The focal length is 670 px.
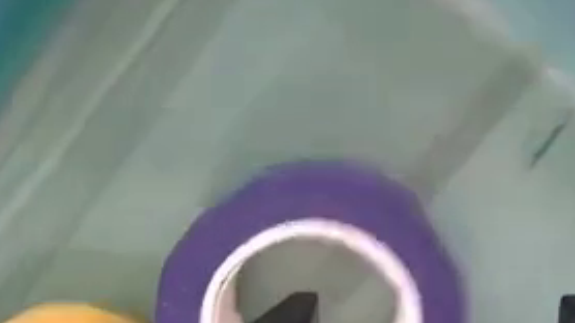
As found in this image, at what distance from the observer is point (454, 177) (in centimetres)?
14.9

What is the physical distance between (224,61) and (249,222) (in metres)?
0.041

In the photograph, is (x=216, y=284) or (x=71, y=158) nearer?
(x=216, y=284)

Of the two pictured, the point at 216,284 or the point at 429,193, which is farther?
the point at 429,193

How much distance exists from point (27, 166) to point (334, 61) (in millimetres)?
72

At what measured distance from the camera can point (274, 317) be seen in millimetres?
95

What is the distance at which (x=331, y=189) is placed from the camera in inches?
5.00

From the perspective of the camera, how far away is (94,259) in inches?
6.24

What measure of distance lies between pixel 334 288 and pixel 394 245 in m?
0.032

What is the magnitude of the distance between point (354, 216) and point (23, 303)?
84 mm

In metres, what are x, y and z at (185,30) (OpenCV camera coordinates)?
(-0.021, -0.028, 0.152)

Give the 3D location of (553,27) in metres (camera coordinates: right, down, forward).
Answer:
(0.058, -0.029, 0.143)

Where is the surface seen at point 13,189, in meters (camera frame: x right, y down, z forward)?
(-0.060, 0.007, 0.158)

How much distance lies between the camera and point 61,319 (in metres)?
0.149

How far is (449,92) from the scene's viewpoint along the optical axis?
147 mm

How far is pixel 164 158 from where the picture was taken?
0.155 meters

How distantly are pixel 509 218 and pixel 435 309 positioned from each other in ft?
0.115

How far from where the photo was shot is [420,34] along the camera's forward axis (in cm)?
14.7

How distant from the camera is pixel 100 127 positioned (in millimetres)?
155

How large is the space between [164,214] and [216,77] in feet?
0.108
